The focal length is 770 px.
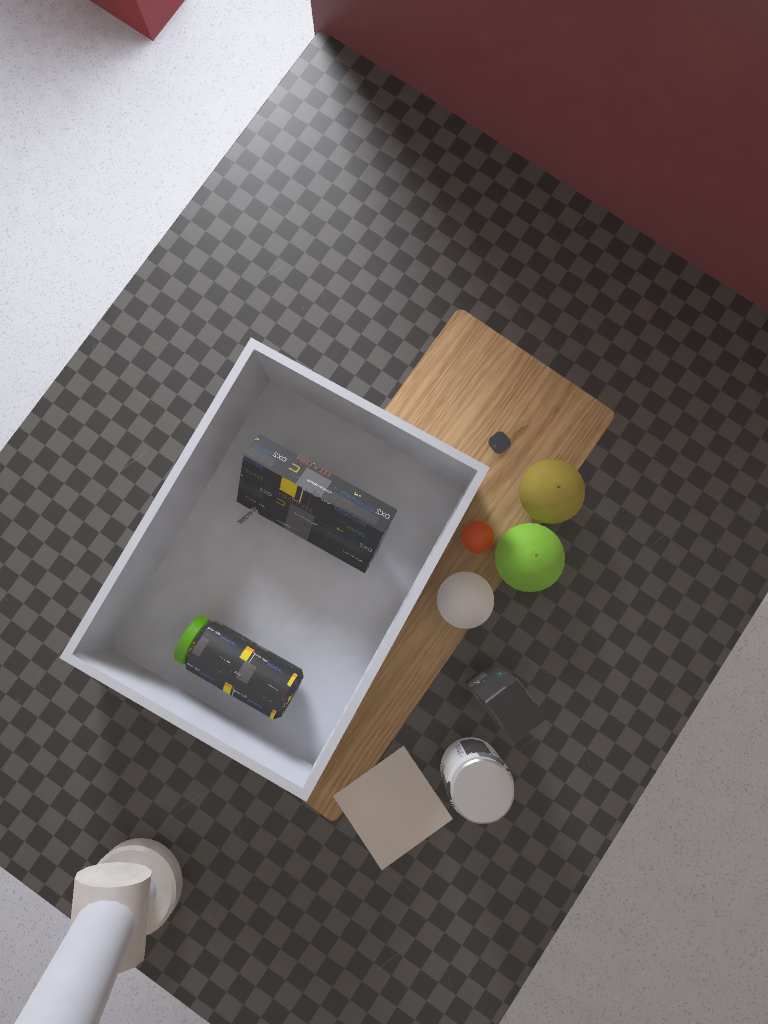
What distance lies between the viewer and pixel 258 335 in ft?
3.23

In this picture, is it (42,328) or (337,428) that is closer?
(337,428)

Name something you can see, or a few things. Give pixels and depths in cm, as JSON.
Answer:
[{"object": "ball", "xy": [465, 600], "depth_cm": 87.5}]

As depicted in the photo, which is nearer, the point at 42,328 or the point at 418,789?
the point at 418,789

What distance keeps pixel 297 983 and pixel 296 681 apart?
13.83 inches

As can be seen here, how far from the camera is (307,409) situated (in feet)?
3.17

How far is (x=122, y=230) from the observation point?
1857 mm

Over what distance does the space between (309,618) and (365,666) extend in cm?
8.9

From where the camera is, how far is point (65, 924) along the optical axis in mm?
1668

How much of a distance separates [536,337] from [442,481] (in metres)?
0.22

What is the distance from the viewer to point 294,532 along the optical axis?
0.93 metres

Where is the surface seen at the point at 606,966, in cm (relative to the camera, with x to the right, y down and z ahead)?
(47.6, 97.2, 165.7)

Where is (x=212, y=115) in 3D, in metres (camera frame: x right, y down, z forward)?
(-0.419, -0.969, 1.892)

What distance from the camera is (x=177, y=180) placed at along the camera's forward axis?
187.2cm

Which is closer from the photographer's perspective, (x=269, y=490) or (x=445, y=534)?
(x=445, y=534)

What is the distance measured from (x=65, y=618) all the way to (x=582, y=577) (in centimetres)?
63.2

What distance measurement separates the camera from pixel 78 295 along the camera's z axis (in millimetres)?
1838

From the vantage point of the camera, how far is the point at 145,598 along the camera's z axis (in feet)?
3.08
